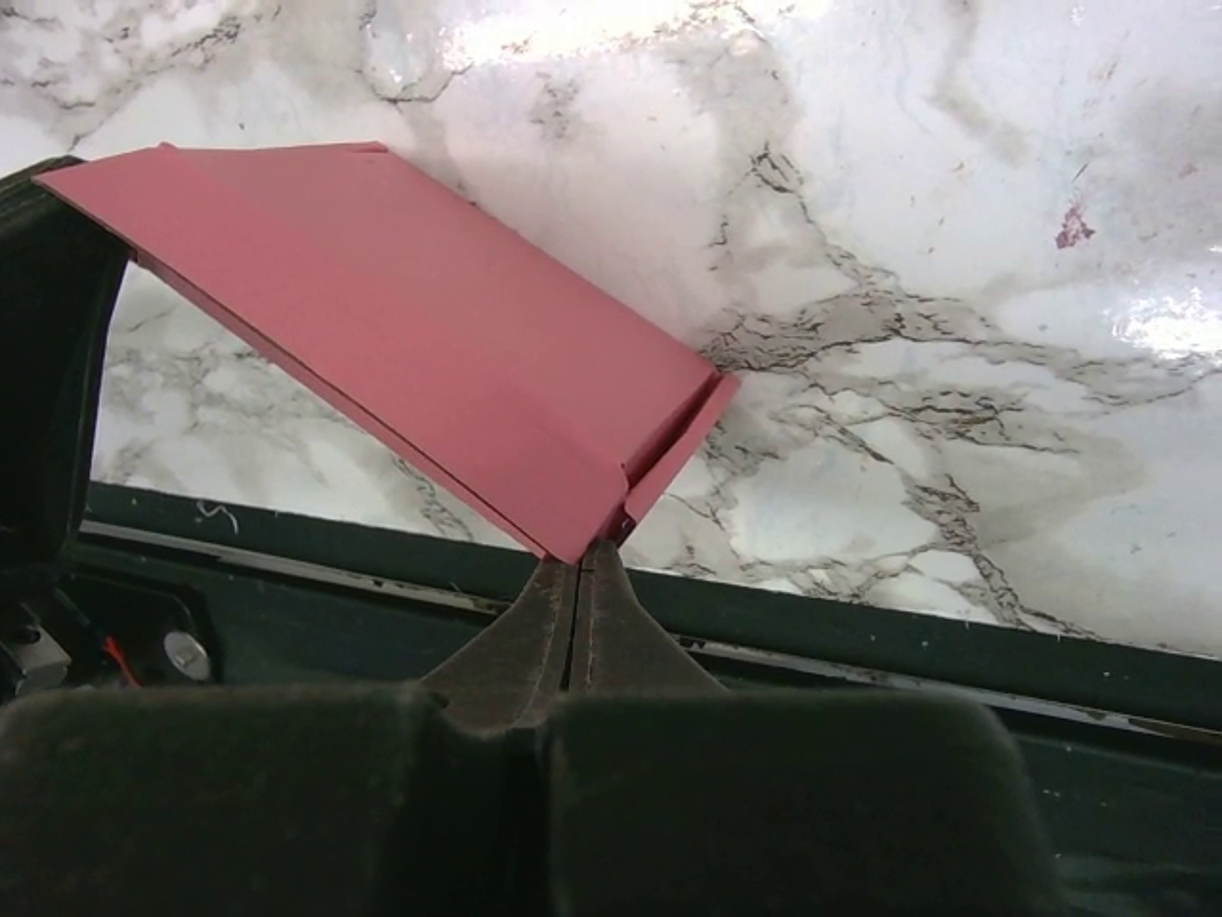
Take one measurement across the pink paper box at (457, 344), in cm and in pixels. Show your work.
Physical size ~ 12.3 cm
Endpoints: (167, 146), (665, 487)
Size in pixels = sqrt((665 - 167)**2 + (487 - 146)**2) = 604 px
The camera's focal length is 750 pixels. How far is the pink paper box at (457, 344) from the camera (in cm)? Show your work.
Distance = focal length * physical size / size in pixels = 750 * 12.3 / 604 = 15.3 cm
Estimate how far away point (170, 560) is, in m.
0.354
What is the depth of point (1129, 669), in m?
0.205
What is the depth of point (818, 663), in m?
0.250
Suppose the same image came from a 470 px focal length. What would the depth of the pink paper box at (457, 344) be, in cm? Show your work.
Distance = focal length * physical size / size in pixels = 470 * 12.3 / 604 = 9.6 cm
